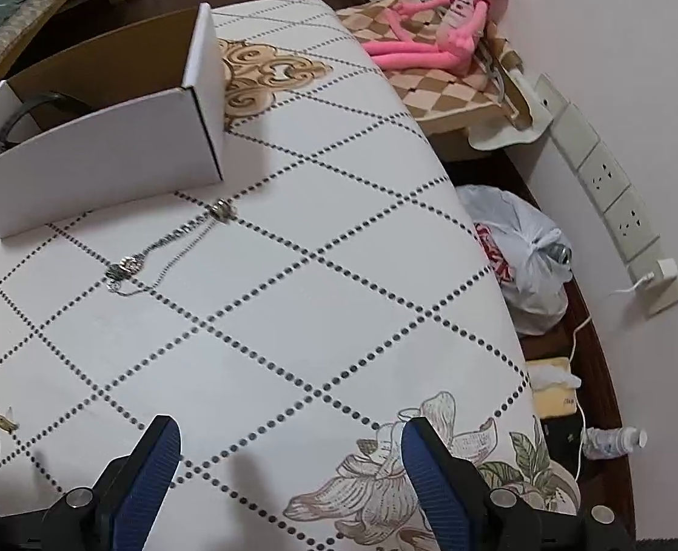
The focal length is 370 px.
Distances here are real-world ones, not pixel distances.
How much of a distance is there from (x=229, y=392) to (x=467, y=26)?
67.7 cm

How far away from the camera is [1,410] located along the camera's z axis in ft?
0.444

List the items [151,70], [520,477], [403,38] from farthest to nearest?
[403,38], [151,70], [520,477]

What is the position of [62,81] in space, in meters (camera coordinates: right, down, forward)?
(-0.204, -0.162, 0.203)

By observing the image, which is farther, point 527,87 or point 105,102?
point 527,87

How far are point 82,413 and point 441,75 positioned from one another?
74.4 cm

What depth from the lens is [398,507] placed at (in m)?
0.133

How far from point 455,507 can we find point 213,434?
0.113 m

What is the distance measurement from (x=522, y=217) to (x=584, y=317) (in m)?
0.225

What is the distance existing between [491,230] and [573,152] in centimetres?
23.3

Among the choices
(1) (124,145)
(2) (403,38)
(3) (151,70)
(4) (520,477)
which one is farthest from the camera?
(2) (403,38)

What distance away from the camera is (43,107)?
21.3cm

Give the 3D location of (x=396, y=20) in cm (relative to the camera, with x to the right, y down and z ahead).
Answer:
(14.6, -56.7, 68.2)

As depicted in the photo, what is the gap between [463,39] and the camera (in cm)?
52.2

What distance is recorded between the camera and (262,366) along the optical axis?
0.159 meters

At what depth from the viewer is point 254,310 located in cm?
17.0

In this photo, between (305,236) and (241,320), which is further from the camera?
(305,236)

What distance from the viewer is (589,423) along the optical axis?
1.754 ft

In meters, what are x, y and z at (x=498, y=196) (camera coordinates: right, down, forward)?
(0.286, -0.146, 0.617)

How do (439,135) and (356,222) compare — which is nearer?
(356,222)

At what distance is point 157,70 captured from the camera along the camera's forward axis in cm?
22.9

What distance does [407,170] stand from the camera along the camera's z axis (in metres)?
0.213

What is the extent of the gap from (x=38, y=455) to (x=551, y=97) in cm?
79.7
